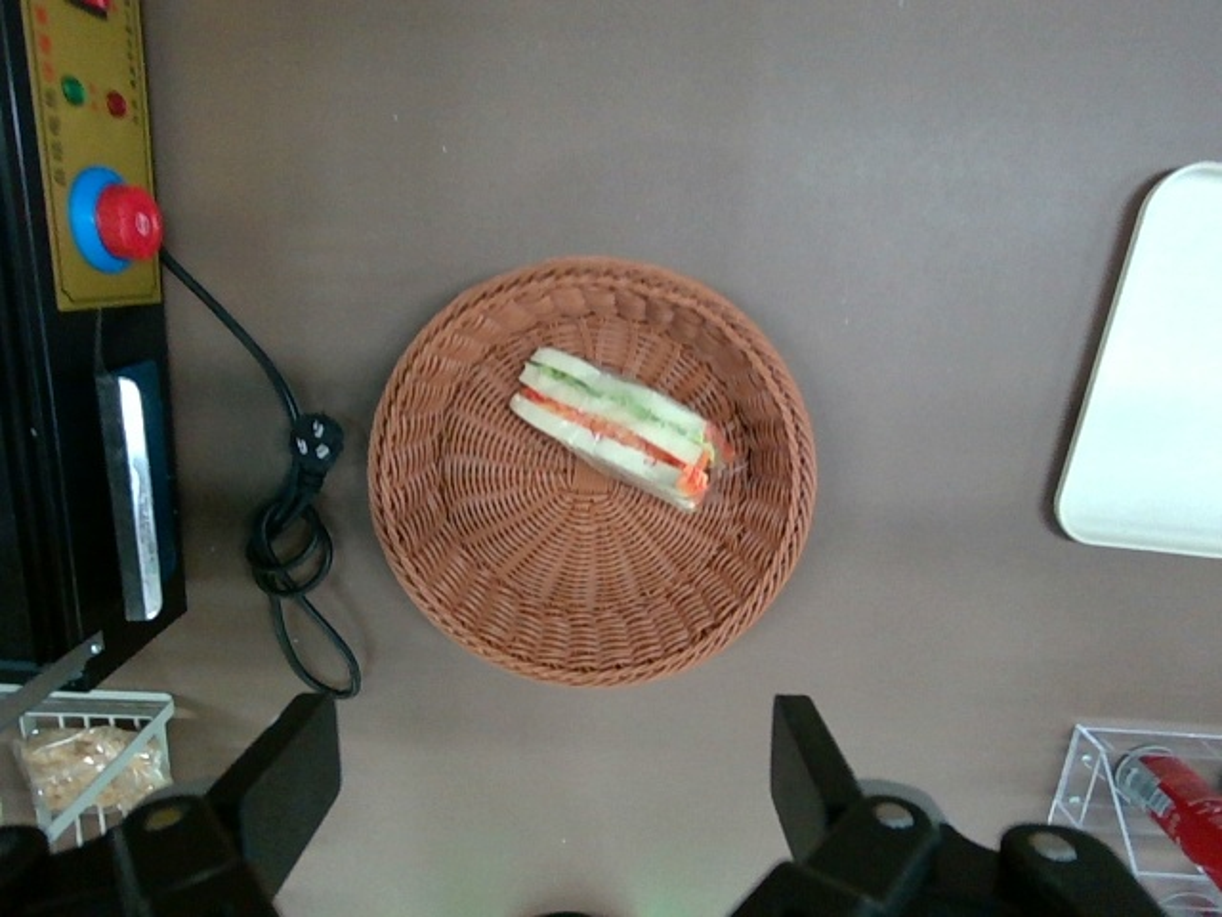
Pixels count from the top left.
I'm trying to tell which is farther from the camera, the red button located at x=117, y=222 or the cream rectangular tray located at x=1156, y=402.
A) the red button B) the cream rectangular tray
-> B
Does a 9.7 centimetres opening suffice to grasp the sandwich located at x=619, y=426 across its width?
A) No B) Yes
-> B
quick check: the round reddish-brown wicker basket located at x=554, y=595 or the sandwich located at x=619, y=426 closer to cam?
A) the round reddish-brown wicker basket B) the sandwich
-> B
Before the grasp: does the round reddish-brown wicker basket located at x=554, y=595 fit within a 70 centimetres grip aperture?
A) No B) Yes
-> B
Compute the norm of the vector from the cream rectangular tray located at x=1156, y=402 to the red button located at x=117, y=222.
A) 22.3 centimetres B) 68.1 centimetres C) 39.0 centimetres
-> B
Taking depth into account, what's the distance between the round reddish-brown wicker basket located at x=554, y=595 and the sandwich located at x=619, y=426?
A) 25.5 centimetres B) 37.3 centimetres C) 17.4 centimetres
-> C
